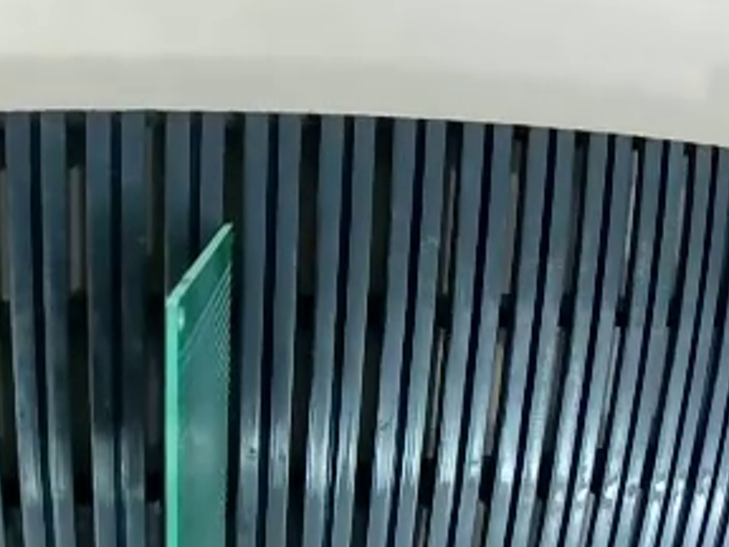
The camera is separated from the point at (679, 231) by 21.6 cm.
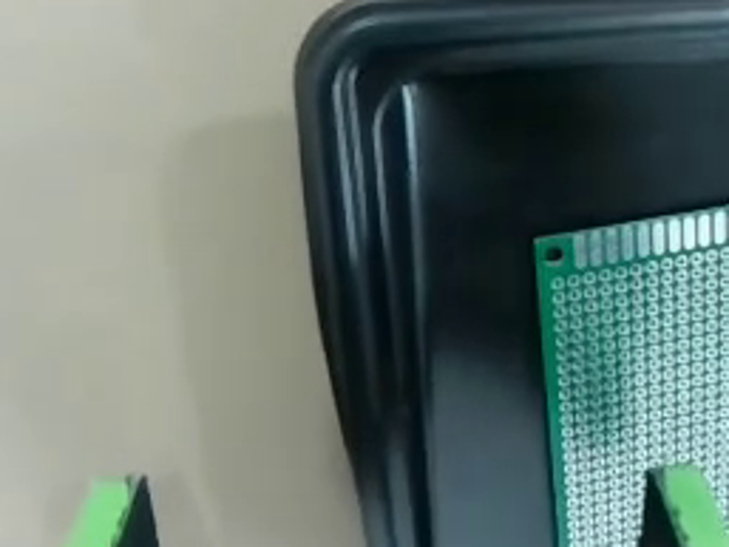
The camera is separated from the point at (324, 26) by 10.8 cm.
